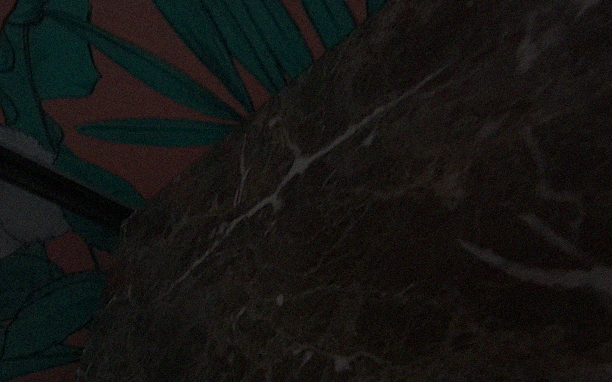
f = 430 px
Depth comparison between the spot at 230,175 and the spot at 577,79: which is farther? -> The spot at 230,175.
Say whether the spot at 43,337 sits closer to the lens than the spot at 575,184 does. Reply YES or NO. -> NO.
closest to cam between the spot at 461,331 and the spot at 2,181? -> The spot at 461,331.
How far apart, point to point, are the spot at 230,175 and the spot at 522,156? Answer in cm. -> Around 23.5 cm.
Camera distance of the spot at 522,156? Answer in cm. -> Around 17.1 cm.
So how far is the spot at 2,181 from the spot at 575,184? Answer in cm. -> Around 60.1 cm.
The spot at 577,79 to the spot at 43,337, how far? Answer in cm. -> Around 56.2 cm.
